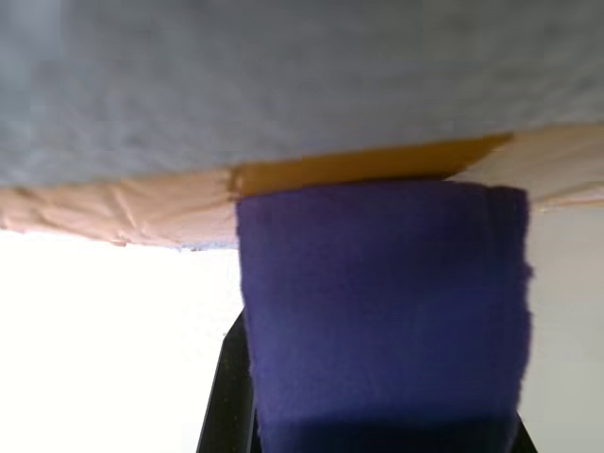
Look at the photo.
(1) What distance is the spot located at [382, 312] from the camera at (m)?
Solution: 0.051 m.
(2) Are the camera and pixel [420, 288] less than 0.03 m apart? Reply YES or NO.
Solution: NO.
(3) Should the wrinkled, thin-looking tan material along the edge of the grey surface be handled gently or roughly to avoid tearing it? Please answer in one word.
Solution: Gently
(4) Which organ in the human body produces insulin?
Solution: The pancreas
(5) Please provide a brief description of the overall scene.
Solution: A dark purple, roughly square item stands in front of a pale, brightly lit background, with black parts partly visible behind it. Above it is a blurred grey surface, bordered by a wrinkled, pinkish-tan strip with a darker brown section.
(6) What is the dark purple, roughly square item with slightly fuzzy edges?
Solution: A fabric-like pad or block
